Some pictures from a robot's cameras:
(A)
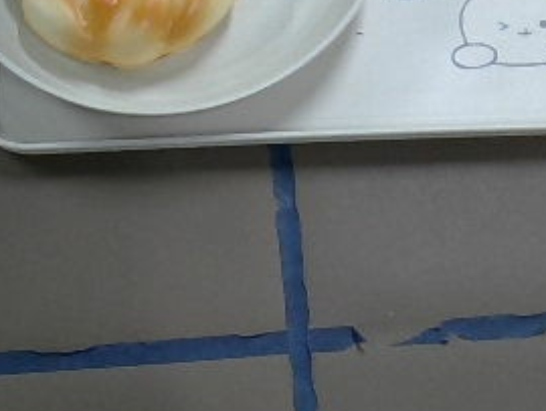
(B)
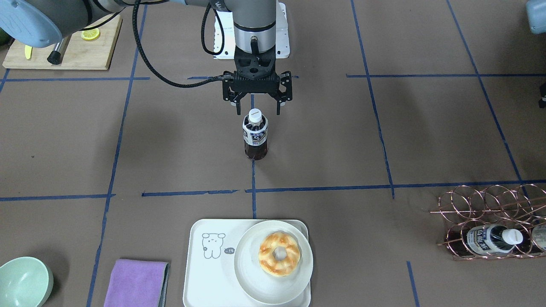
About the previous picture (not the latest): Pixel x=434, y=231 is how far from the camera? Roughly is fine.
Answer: 0.40 meters from the camera.
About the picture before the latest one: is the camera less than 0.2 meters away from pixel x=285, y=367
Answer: No.
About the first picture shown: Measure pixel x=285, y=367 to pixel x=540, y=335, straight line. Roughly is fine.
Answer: roughly 0.10 meters
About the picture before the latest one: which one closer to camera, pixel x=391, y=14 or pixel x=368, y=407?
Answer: It looks like pixel x=368, y=407 is nearer.
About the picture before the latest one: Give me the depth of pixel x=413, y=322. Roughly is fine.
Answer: 0.39 meters from the camera.
